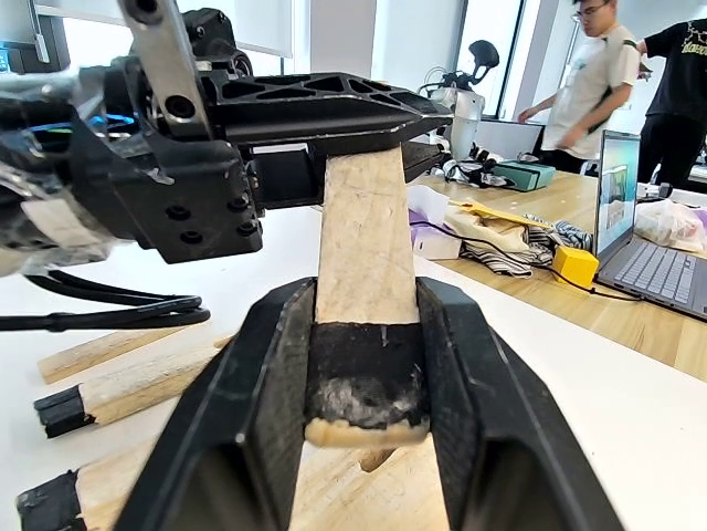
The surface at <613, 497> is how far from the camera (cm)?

Estimated at 22.3 cm.

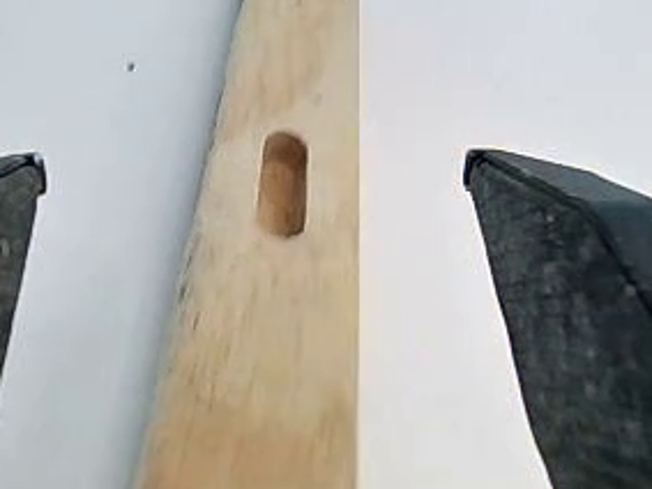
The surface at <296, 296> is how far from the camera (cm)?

Estimated at 13.2 cm.

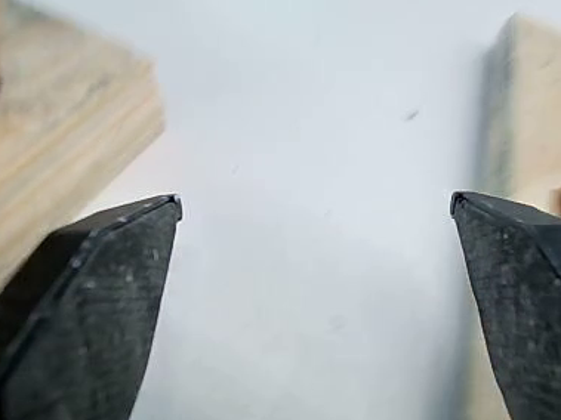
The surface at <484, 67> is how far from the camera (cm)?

Estimated at 19.1 cm.

